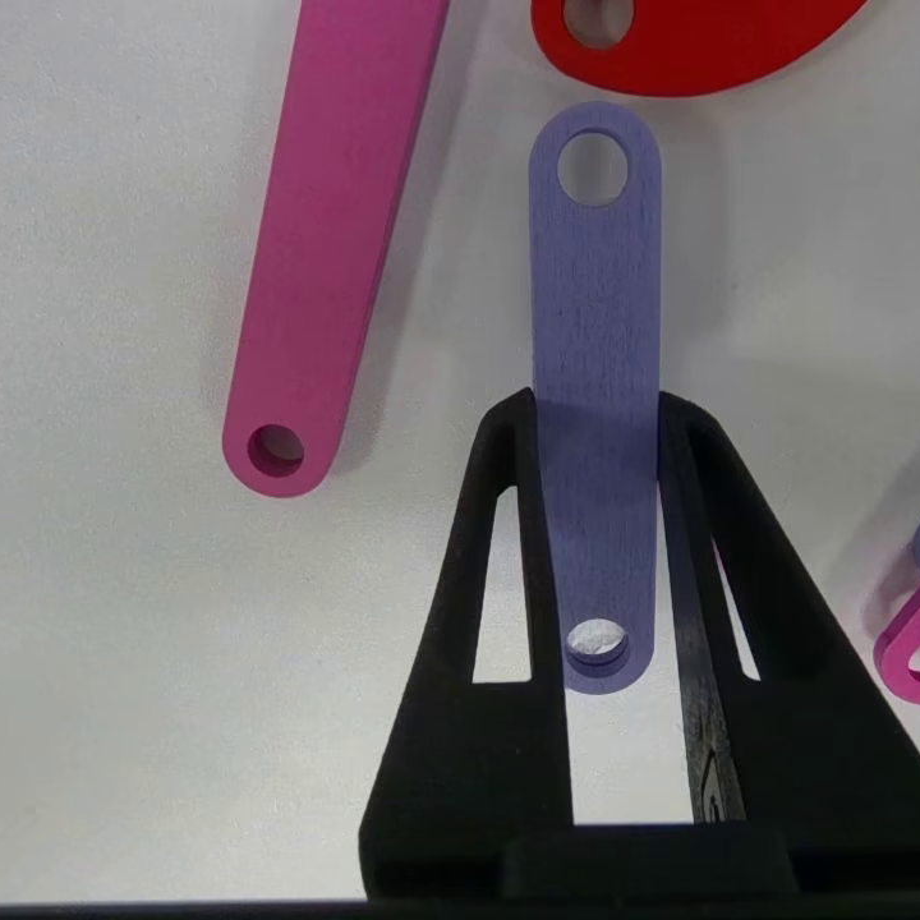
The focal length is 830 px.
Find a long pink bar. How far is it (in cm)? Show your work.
Location: (368, 40)
Opposite edges: (262, 224), (385, 254)
Size in the image = √((385 - 262)² + (254 - 224)²) = 127 px
Actual size ≈ 1.8 cm
Distance from the camera = focal length × actual size / size in the image = 830 × 1.8 / 127 = 11.8 cm
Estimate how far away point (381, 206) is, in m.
0.12
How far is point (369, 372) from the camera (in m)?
0.13
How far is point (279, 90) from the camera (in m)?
0.12
